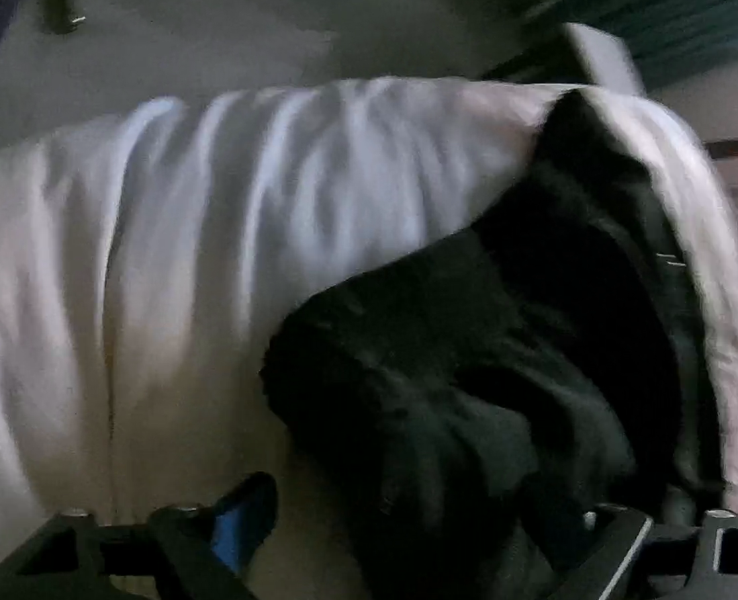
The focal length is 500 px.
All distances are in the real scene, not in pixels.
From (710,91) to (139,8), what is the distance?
186.5cm

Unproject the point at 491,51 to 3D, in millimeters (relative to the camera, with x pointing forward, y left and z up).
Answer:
(1560, -407, 882)

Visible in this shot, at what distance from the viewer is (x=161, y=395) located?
162 mm

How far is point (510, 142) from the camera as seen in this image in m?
0.33

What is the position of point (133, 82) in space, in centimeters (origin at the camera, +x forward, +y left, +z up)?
(81.5, 44.9, 42.5)

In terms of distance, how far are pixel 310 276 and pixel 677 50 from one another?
6.360 ft

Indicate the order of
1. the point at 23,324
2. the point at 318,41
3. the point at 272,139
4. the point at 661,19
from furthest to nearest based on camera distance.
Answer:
the point at 661,19
the point at 318,41
the point at 272,139
the point at 23,324

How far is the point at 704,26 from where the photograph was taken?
1.33 metres

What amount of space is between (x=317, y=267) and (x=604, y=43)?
141.7cm

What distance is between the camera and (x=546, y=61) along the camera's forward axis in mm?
1186

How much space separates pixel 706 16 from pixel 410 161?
1885 millimetres

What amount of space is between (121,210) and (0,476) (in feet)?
0.34

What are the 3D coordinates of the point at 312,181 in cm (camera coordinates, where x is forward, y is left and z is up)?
(22.8, 2.6, 5.6)

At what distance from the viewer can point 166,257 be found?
177 mm

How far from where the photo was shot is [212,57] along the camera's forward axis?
3.043 feet

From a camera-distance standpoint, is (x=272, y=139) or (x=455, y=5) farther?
(x=455, y=5)

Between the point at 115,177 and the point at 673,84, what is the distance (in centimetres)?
202.8

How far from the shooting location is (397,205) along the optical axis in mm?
252

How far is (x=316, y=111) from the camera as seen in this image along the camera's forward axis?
25.0 cm

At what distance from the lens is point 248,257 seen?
0.20 m

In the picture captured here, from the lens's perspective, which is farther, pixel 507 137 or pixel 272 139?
pixel 507 137

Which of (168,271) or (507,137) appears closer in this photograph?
(168,271)

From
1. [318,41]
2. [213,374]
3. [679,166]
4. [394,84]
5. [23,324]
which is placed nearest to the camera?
[23,324]
